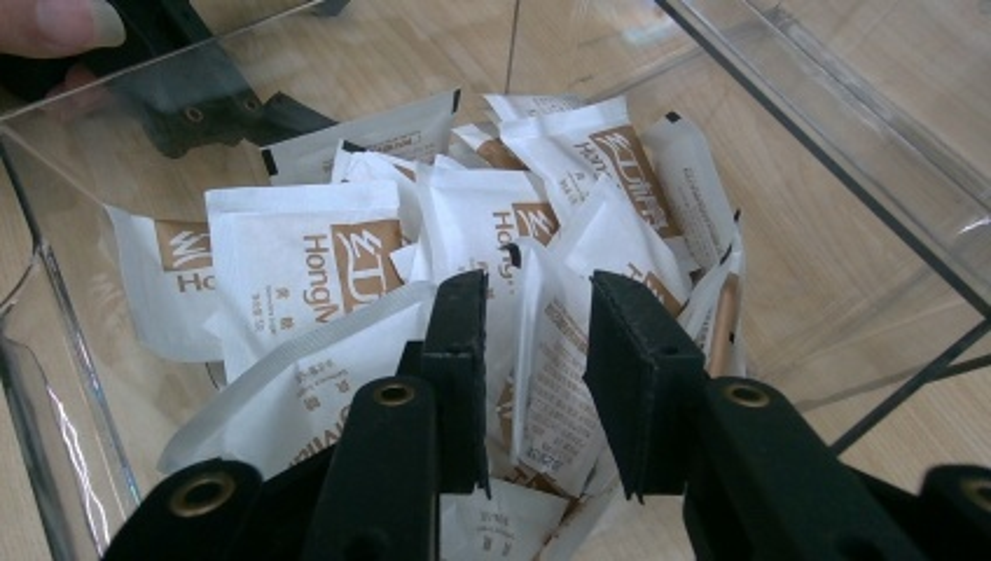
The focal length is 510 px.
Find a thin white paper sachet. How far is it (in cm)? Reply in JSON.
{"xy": [307, 239], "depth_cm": 13.4}
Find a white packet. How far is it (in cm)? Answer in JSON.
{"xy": [162, 246], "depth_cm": 13.5}
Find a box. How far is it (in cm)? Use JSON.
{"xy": [837, 108], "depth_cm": 25.6}
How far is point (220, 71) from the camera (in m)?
0.16
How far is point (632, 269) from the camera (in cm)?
14.6
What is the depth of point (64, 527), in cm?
8.5
